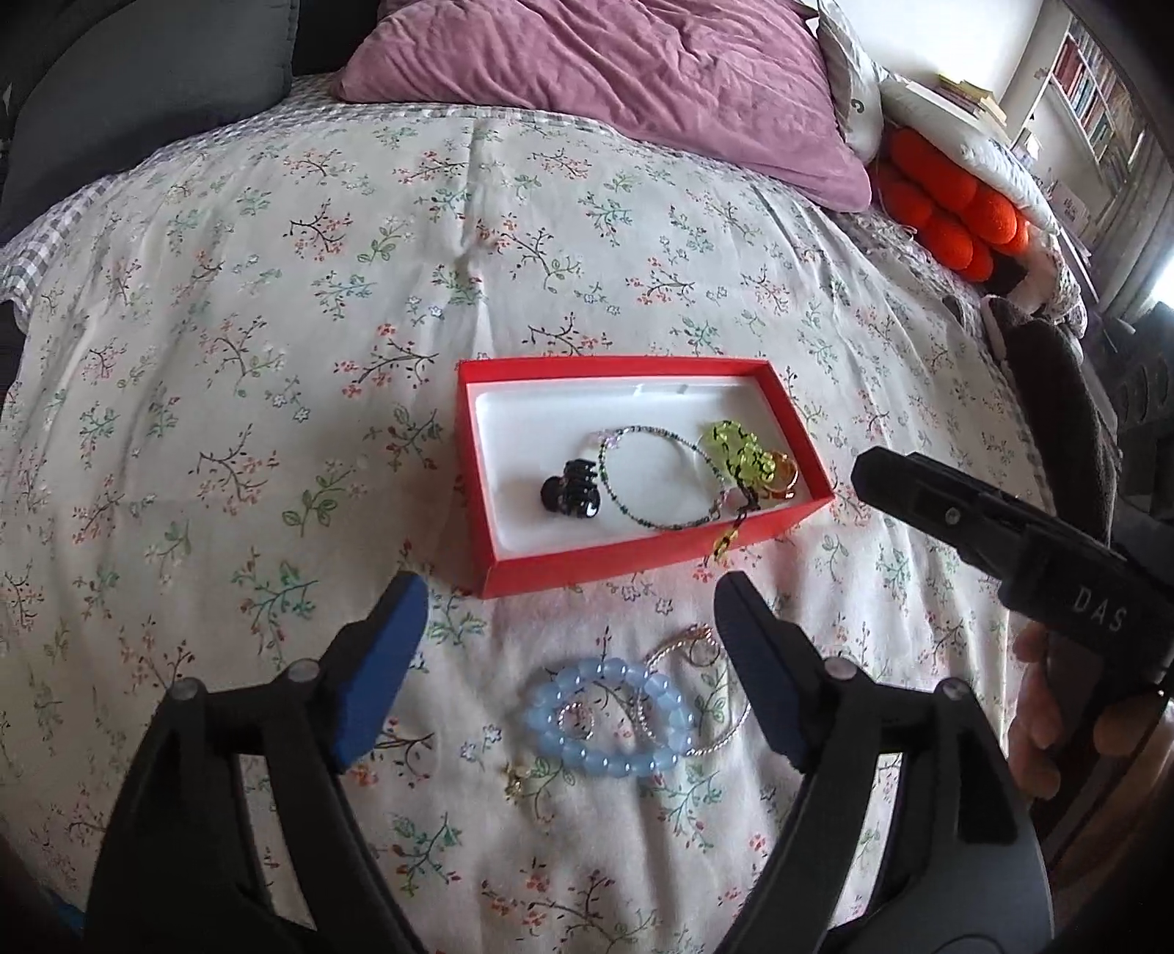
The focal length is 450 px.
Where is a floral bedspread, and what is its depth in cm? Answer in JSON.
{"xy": [226, 428], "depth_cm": 19.5}
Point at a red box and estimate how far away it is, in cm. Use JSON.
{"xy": [507, 574], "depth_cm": 16.6}
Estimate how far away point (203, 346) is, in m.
0.215
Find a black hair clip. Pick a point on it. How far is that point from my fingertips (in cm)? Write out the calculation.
Where the fingertips would meet: pixel (566, 579), depth ≈ 13.1 cm
Black hair clip: pixel (572, 494), depth ≈ 17.5 cm
Ahead = object depth − fingertip depth = 17.5 − 13.1 = 4.4 cm
Right of the fingertips ≈ 0.2 cm
Down from the fingertips ≈ -2.2 cm
Total distance = √(ahead² + right² + down²) = √(4.4² + 0.2² + (-2.2)²) = 4.9 cm
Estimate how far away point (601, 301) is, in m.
0.301
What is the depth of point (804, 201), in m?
0.472
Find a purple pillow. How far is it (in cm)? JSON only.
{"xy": [679, 94], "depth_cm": 42.9}
